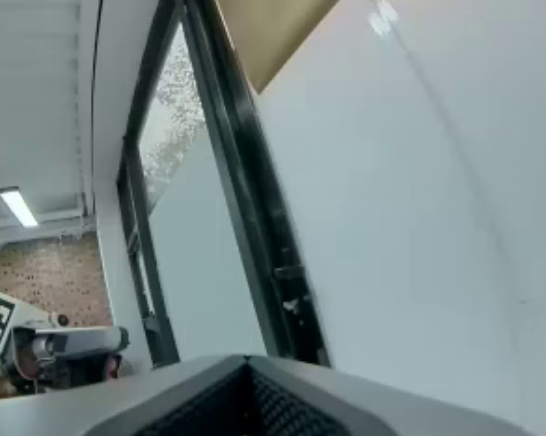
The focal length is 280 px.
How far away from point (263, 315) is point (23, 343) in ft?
1.885

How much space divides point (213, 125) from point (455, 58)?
0.681 metres

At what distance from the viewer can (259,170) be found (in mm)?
770

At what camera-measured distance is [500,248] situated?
1.136 ft

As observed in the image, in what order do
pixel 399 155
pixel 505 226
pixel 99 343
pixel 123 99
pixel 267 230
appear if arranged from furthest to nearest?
pixel 123 99, pixel 267 230, pixel 399 155, pixel 505 226, pixel 99 343

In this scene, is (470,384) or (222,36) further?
(222,36)

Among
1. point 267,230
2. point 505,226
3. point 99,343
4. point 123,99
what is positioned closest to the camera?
point 99,343

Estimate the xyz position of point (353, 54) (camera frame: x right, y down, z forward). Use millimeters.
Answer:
(159, -315, 498)

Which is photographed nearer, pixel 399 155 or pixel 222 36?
pixel 399 155

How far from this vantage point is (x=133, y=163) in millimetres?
2552

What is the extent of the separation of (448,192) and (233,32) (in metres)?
0.745

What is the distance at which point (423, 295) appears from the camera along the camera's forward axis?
1.483 ft

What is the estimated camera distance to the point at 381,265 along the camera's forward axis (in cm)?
52.0

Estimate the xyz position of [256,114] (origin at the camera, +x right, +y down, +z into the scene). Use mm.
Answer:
(-45, -293, 769)

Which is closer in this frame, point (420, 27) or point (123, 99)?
point (420, 27)

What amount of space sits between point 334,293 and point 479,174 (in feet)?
1.264

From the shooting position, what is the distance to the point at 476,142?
0.356 metres

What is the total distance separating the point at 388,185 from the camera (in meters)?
0.489

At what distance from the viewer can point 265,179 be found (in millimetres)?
761

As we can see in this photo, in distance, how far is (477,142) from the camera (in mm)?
355

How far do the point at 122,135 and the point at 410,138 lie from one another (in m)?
2.695

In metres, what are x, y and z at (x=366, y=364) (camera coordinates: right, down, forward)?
(0.206, 0.315, 0.560)

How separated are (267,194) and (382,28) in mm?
473
